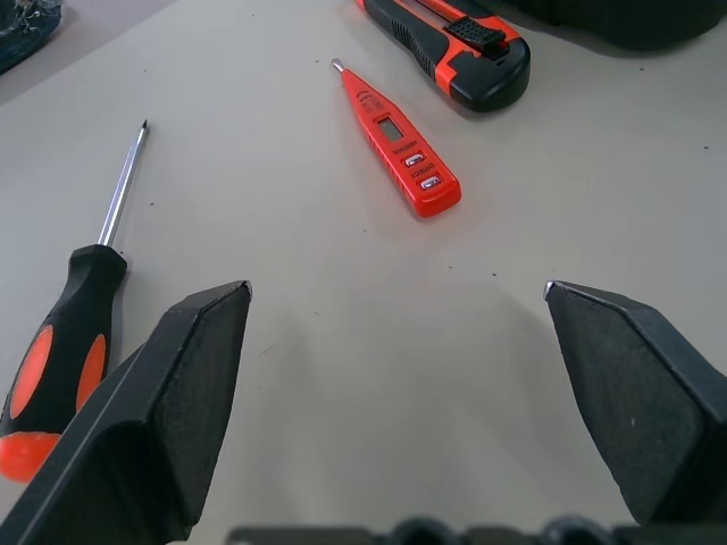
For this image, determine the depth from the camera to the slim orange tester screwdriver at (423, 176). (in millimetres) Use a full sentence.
The slim orange tester screwdriver at (423, 176) lies at roughly 146 millimetres from the camera.

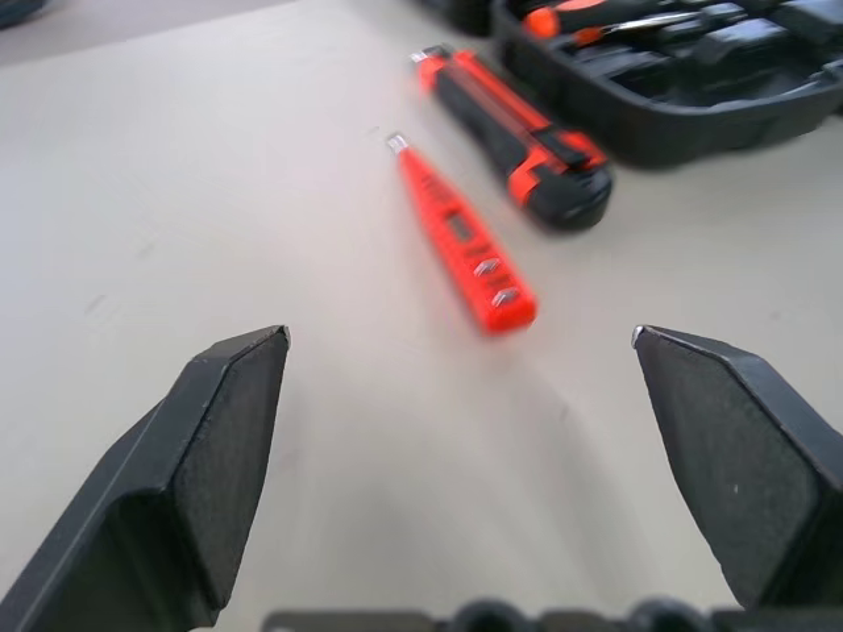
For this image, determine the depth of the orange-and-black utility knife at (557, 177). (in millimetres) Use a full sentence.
The orange-and-black utility knife at (557, 177) lies at roughly 177 millimetres from the camera.

